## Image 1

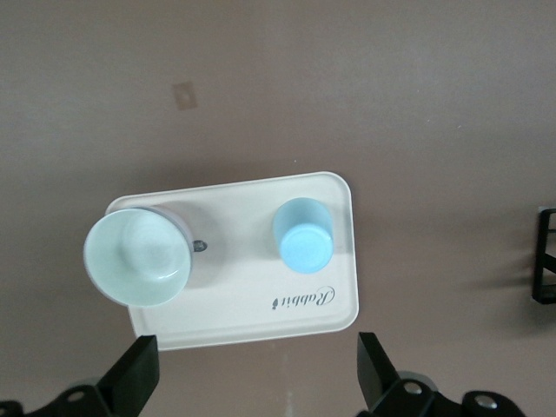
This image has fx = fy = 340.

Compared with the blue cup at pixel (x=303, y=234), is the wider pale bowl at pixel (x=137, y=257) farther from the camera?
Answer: Yes
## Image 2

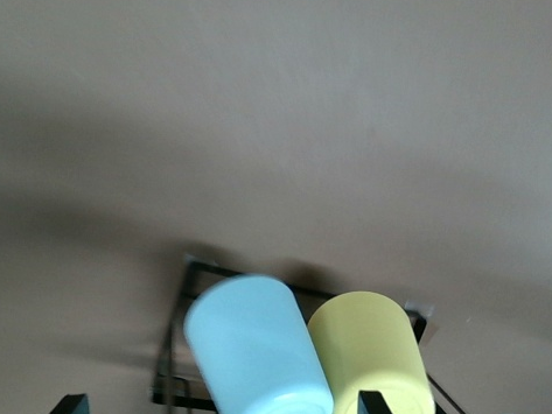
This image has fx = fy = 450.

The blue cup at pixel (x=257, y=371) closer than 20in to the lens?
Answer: Yes
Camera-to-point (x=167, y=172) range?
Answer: 13.8in
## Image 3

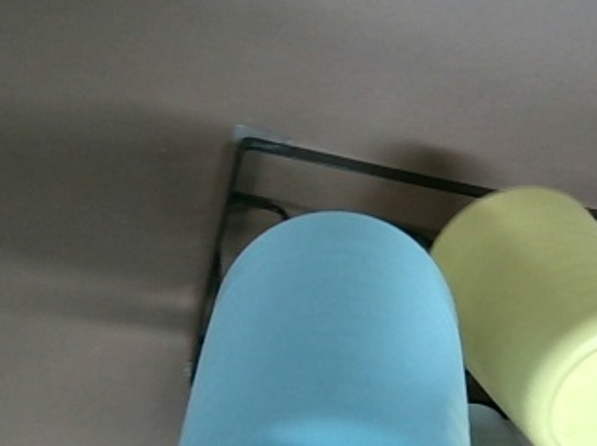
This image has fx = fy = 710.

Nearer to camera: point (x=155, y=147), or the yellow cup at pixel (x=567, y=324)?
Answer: The yellow cup at pixel (x=567, y=324)
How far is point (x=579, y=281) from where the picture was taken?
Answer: 9.4in
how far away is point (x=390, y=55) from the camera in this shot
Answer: 12.6in
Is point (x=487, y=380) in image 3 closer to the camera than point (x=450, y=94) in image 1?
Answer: Yes
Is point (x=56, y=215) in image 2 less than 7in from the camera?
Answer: No
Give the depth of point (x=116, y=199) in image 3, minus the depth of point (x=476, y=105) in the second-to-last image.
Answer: -2.3in
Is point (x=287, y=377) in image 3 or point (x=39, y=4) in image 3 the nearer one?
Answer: Point (x=287, y=377) in image 3
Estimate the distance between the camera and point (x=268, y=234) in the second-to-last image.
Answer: 15.0in
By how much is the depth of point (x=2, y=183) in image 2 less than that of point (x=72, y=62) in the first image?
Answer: 2.2in
